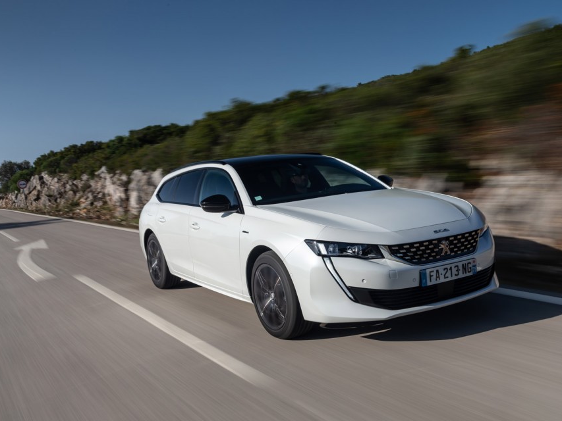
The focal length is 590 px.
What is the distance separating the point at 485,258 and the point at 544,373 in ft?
3.64

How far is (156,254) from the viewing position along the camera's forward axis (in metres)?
7.24

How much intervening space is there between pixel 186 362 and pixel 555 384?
2468 millimetres

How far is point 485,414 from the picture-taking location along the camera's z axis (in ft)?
9.94

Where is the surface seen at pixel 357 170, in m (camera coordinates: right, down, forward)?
(0.79, -0.41, 6.17)

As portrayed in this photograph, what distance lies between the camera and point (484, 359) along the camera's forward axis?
3818 millimetres

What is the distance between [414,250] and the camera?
411 cm

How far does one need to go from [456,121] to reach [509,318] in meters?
4.63

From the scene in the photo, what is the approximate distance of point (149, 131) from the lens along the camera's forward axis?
34437 mm

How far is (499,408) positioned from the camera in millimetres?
3090

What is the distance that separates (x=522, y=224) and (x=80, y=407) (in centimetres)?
516

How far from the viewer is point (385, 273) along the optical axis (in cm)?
401

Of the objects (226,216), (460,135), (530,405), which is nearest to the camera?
(530,405)

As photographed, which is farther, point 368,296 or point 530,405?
point 368,296

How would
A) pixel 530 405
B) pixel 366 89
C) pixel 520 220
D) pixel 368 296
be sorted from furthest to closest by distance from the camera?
1. pixel 366 89
2. pixel 520 220
3. pixel 368 296
4. pixel 530 405

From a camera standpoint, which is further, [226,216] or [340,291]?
[226,216]

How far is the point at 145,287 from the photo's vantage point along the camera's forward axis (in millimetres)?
7494

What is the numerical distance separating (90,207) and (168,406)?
27.1 m

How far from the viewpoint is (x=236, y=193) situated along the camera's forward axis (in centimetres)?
542

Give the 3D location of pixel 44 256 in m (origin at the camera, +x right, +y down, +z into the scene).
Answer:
(-4.77, 0.94, 11.91)

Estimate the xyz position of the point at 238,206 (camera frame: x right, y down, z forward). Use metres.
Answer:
(-0.38, -0.03, 5.25)

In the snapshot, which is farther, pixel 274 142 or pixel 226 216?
pixel 274 142

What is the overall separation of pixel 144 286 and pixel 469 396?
509 cm
